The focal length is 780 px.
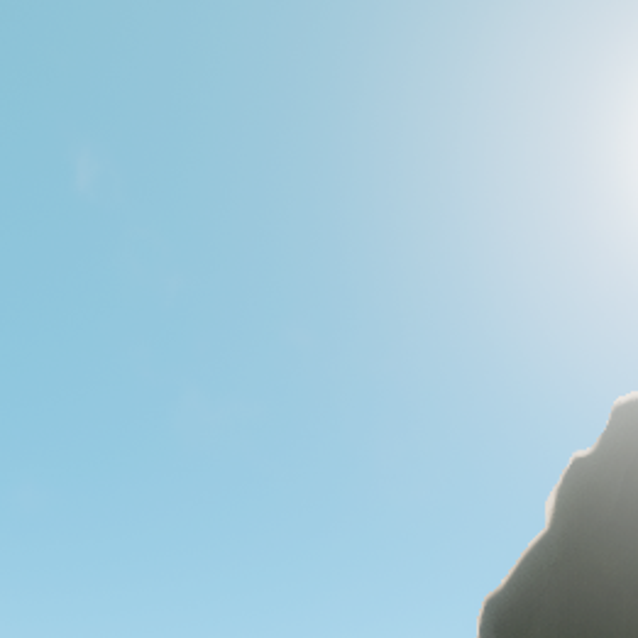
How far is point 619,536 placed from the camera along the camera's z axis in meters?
36.7

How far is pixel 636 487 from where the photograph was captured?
37327mm

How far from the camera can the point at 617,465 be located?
4092 centimetres

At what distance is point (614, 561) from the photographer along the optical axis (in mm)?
36346
